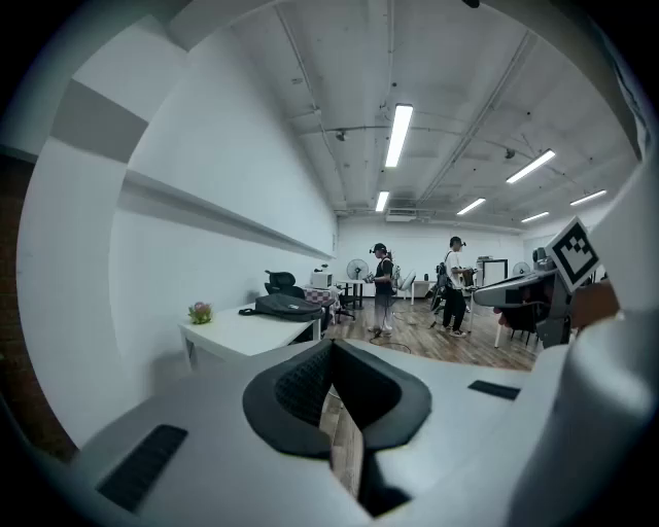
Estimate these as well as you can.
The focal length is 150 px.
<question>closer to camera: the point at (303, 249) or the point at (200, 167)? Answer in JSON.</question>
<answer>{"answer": "point at (200, 167)"}</answer>
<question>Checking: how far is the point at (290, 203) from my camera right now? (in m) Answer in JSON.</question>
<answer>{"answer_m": 2.00}</answer>
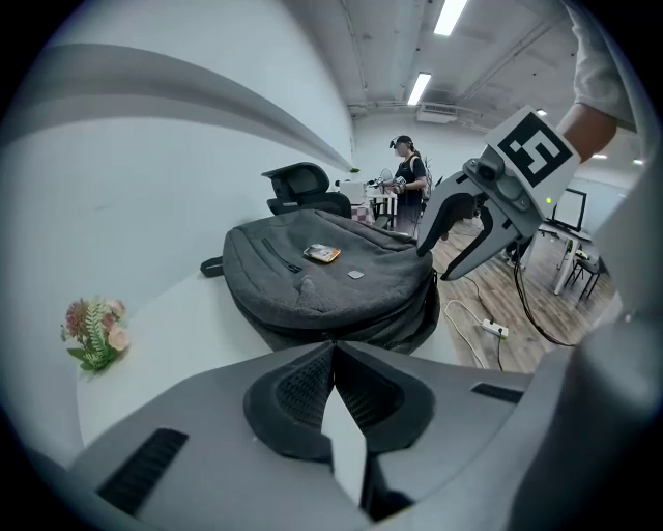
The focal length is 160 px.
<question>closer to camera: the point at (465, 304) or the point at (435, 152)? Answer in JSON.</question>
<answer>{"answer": "point at (465, 304)"}</answer>
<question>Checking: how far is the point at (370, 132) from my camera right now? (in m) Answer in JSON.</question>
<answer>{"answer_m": 3.50}</answer>
